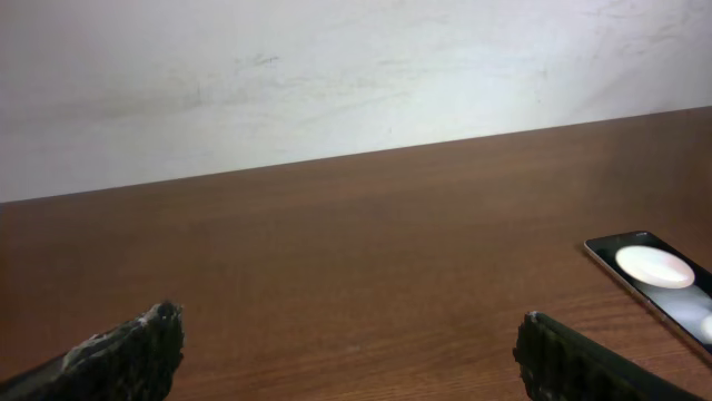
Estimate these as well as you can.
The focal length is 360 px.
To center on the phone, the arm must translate right.
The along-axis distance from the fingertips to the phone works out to 18.3 centimeters.
